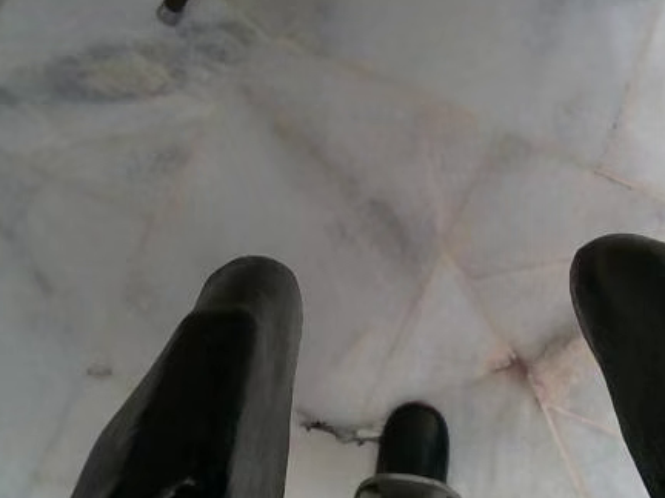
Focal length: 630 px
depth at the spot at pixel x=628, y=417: 0.081 metres
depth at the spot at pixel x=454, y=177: 0.653 metres
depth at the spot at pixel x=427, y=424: 0.612 metres
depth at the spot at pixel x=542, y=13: 0.658 metres
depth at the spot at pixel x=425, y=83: 0.672 metres
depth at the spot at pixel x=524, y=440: 0.605 metres
